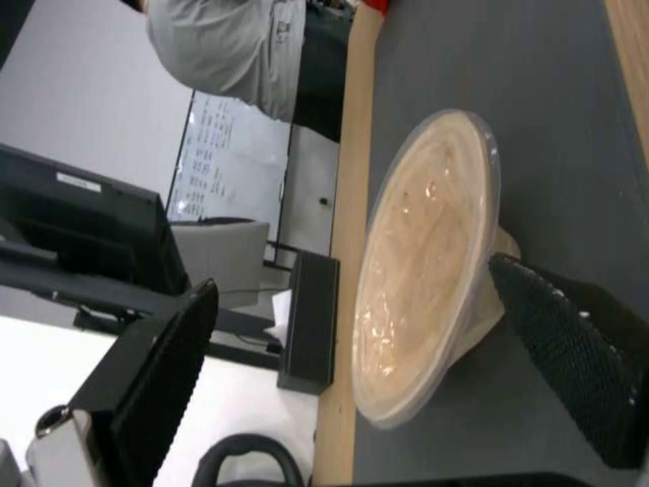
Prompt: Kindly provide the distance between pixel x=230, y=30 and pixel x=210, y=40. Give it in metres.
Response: 0.08

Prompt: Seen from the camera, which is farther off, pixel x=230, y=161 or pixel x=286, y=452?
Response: pixel x=230, y=161

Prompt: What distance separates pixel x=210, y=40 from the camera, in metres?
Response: 1.22

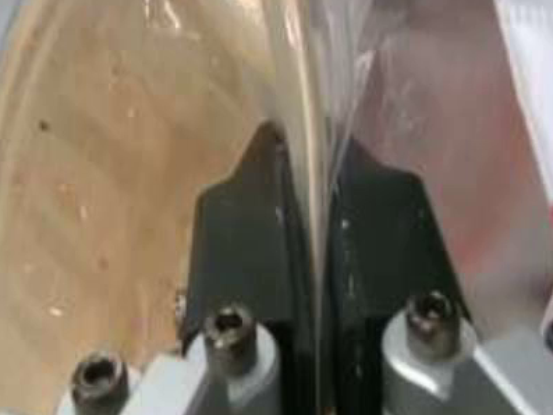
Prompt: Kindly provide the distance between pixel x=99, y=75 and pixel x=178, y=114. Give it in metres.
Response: 0.03

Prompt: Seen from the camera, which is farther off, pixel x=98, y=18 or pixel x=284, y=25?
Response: pixel x=98, y=18

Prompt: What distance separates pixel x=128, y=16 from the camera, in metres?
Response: 0.18

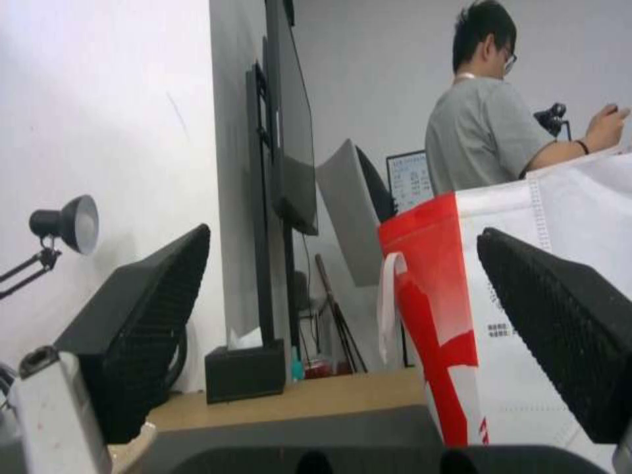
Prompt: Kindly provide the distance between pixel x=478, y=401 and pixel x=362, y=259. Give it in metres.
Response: 1.75

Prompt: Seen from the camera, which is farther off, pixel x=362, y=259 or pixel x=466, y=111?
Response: pixel x=362, y=259

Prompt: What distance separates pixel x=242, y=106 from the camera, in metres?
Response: 1.29

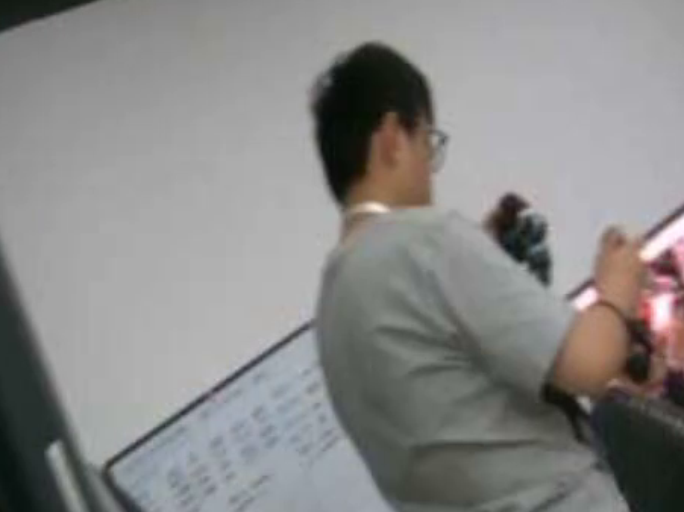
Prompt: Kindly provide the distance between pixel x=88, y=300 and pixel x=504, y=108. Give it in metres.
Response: 2.19

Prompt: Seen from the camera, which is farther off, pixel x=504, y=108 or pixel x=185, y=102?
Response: pixel x=504, y=108

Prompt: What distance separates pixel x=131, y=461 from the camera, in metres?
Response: 2.50

